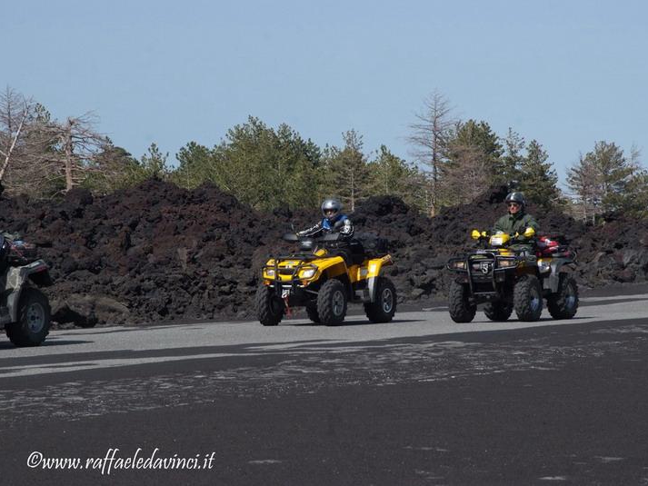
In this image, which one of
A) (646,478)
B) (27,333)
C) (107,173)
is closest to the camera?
(646,478)

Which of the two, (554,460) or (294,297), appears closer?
(554,460)

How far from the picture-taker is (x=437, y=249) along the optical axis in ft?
150

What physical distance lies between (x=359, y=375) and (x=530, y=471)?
5380 mm

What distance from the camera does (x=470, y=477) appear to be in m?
7.23

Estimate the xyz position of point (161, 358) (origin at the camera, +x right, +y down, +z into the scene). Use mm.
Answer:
(-2029, 1440, 15262)

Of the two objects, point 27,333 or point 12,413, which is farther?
point 27,333

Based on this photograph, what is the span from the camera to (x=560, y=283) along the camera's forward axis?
902 inches

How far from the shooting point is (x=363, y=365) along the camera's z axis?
13.8m

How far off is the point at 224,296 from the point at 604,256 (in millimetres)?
20855

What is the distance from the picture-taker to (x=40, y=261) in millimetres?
18196

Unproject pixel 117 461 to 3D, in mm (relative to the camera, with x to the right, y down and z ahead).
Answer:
(-1310, 1390, 7766)

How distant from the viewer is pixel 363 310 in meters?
28.6

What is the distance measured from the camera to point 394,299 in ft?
76.1

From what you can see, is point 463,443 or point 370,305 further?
point 370,305

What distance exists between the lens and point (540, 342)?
16.7 m

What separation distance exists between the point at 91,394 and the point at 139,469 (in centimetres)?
385

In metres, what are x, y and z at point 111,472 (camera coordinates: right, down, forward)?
(-1.30, 1.40, 7.46)

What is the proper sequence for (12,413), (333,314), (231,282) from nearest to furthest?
1. (12,413)
2. (333,314)
3. (231,282)

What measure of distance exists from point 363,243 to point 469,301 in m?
2.30

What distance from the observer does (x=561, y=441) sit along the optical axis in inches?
332

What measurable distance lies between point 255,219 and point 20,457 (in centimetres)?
3842

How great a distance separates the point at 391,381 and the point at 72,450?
15.0 feet
